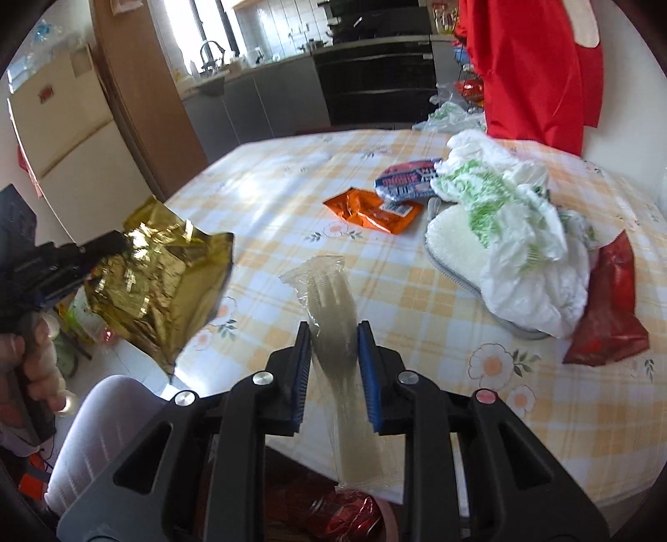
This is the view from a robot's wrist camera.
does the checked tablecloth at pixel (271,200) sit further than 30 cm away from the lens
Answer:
yes
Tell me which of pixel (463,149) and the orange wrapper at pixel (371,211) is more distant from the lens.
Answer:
orange wrapper at pixel (371,211)
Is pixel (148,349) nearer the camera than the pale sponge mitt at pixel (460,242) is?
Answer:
yes
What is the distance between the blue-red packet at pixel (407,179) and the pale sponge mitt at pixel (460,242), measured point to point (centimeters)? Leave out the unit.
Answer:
14.4
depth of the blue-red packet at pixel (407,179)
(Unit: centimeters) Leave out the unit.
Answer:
31.2
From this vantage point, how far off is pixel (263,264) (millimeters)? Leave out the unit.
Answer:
296
